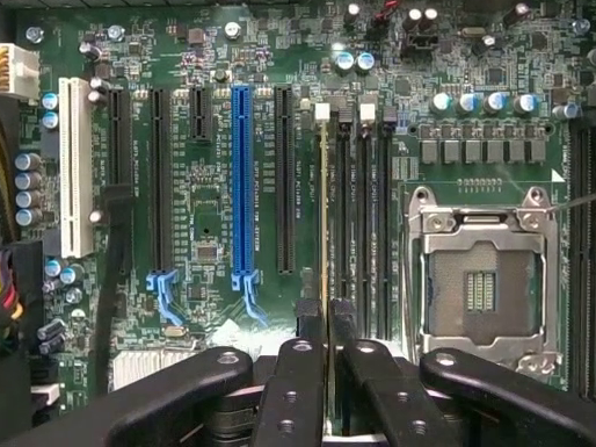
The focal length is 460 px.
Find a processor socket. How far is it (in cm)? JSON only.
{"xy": [482, 293], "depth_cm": 22.5}
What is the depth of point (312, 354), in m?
0.106
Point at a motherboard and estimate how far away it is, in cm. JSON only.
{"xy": [317, 151], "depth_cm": 22.5}
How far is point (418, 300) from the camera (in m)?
0.225
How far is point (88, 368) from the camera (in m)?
0.233
